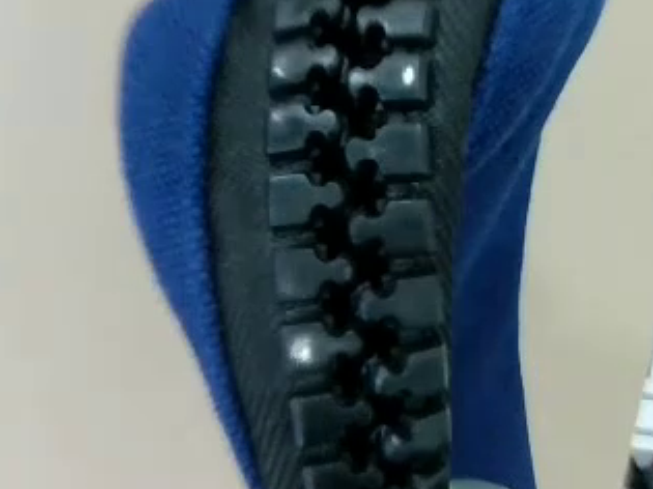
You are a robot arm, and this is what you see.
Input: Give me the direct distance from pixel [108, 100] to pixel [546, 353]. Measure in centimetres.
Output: 28.8 cm
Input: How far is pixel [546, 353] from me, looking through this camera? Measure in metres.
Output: 0.404 m
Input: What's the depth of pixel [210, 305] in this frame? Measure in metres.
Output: 0.084 m
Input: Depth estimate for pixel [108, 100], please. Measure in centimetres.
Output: 41.7 cm
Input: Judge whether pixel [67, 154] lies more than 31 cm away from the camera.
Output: Yes
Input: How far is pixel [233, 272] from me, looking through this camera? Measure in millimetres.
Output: 82 mm
